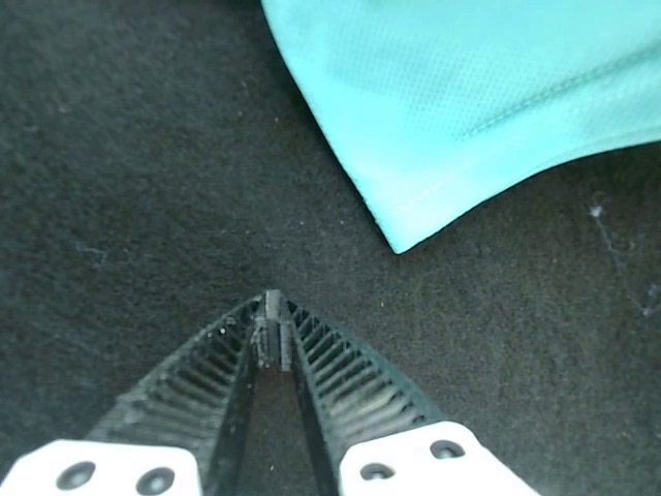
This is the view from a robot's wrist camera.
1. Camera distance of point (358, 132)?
It's 15.4cm away.
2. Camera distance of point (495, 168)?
It's 15.2cm away.
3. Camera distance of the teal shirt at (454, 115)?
It's 15.2cm away.
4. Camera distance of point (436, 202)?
It's 15.2cm away.
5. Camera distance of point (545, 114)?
It's 15.0cm away.
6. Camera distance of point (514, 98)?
It's 15.1cm away.
